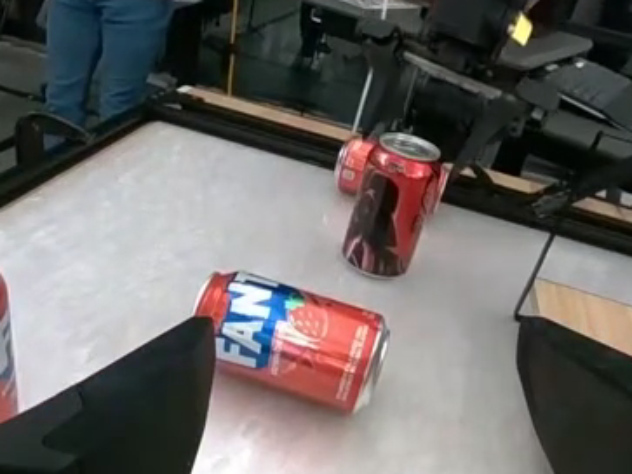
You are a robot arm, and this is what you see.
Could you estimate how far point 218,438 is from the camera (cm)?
~34 centimetres.
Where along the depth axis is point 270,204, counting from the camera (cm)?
~60 centimetres.
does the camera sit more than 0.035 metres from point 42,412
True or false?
True.
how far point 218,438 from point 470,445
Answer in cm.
~17 centimetres.
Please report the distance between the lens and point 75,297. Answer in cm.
~42 centimetres.
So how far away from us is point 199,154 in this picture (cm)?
~67 centimetres.
